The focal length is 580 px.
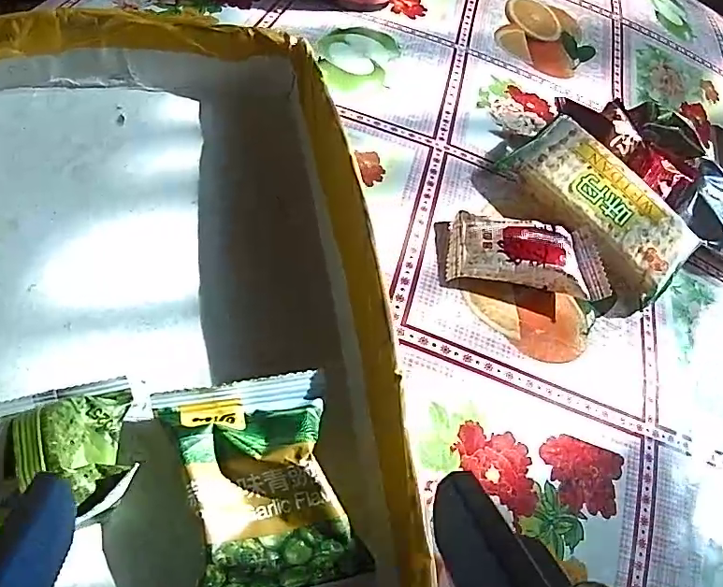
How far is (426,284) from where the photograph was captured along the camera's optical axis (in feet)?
0.775

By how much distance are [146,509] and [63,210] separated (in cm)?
12.7

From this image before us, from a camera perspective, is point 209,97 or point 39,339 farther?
point 209,97

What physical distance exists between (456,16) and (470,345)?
0.942 ft

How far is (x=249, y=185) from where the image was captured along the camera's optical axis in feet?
0.793

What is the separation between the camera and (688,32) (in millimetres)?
431

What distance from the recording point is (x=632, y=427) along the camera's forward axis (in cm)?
22.1

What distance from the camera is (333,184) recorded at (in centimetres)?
22.2

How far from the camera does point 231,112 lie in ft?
0.873

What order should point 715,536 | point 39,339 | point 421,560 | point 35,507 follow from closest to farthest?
point 35,507
point 421,560
point 39,339
point 715,536

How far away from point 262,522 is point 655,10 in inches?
20.77

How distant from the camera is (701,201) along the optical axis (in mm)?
302

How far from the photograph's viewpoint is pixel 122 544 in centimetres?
14.7

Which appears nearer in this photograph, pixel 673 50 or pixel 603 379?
pixel 603 379

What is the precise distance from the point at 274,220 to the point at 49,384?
0.365 feet

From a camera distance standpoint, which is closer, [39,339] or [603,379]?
[39,339]

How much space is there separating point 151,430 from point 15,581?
100 millimetres

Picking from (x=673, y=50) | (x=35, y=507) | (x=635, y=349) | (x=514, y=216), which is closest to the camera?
(x=35, y=507)

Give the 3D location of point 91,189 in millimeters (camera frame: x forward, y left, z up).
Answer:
(219, 111, 45)

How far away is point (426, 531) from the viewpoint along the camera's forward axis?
0.144 meters

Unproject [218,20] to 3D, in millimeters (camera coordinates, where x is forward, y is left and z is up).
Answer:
(322, 82, 172)

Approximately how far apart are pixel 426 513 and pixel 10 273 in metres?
0.173

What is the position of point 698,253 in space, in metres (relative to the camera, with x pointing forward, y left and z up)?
(0.301, -0.203, 0.026)
